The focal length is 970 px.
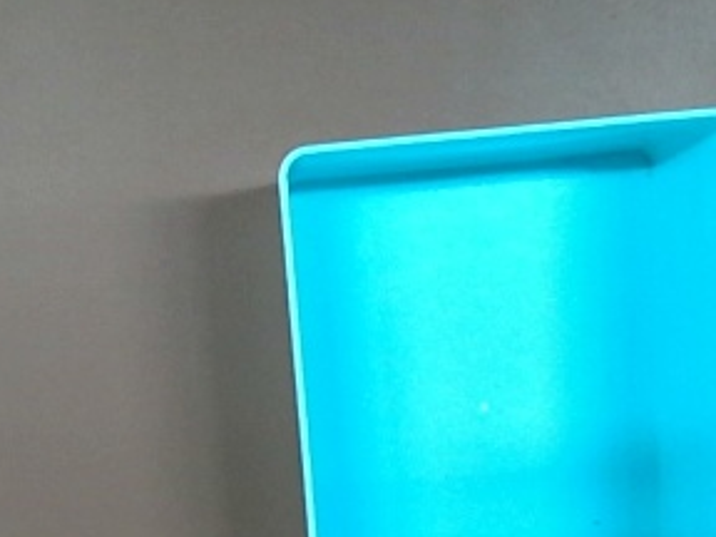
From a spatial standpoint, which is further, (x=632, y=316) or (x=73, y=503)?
(x=632, y=316)

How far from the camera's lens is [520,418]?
0.61m

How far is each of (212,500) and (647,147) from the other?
328 millimetres

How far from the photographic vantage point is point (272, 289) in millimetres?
588

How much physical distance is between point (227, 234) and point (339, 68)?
11.8 cm

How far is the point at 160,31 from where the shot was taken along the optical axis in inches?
22.64

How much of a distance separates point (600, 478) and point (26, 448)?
0.36 m

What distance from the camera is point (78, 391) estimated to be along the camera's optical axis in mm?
569

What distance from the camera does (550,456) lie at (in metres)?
0.62

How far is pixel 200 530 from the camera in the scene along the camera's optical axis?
1.912ft

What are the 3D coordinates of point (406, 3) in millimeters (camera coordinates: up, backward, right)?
(153, -599, 26)

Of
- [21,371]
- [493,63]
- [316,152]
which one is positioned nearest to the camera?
[316,152]

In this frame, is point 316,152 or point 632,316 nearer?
point 316,152

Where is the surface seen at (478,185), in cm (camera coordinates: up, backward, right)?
(4.8, -60.6, 7.0)

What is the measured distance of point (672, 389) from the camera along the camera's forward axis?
24.07 inches

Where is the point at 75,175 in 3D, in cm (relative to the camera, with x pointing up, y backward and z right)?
(5.6, -56.8, -16.9)

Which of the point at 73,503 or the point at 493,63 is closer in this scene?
the point at 73,503

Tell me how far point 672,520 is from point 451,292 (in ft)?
0.65

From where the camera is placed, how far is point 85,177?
0.57m

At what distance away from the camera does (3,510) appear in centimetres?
56.3

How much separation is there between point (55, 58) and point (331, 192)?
181mm

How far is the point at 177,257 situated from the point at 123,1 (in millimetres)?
152

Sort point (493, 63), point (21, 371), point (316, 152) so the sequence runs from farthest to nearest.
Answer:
point (493, 63), point (21, 371), point (316, 152)
